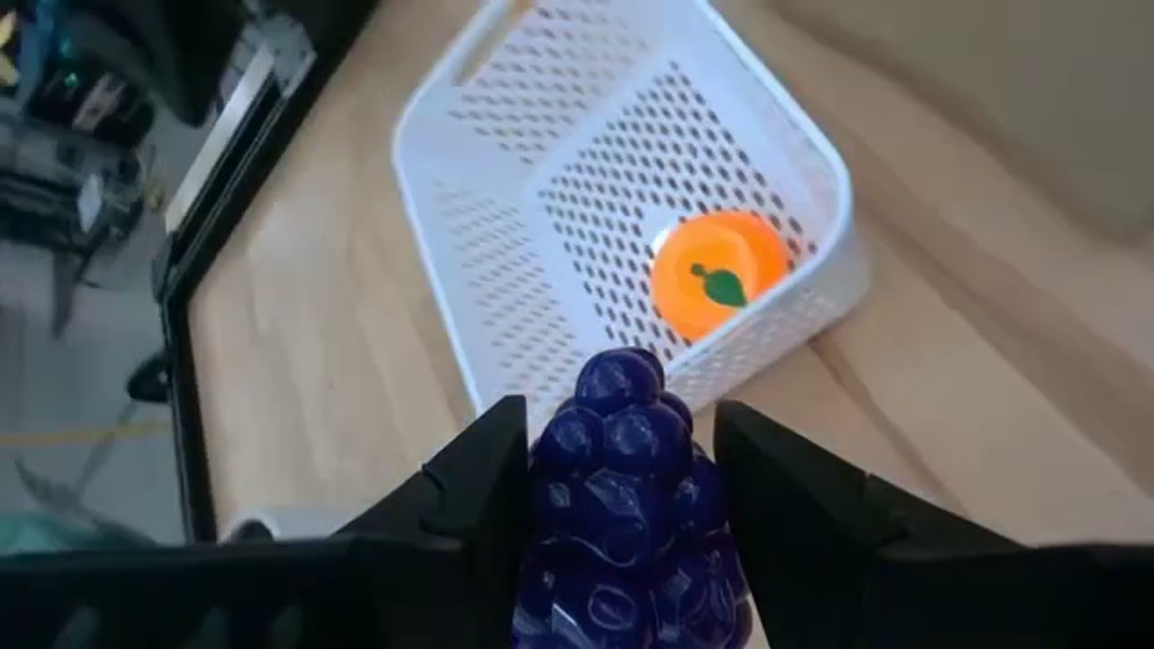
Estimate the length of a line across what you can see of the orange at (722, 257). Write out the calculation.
Actual size ≈ 5.0 cm
Edge pixels: (658, 307), (767, 224)
Apparent size = √((767 - 658)² + (307 - 224)²) = 137 px
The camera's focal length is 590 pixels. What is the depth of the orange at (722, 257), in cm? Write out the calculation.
Distance = focal length · actual size / apparent size = 590 · 5.0 / 137 = 21.5 cm
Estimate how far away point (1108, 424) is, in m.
0.174
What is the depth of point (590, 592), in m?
0.083
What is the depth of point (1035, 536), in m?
0.180
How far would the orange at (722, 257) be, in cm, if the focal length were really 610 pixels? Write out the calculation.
Distance = focal length · actual size / apparent size = 610 · 5.0 / 137 = 22.3 cm
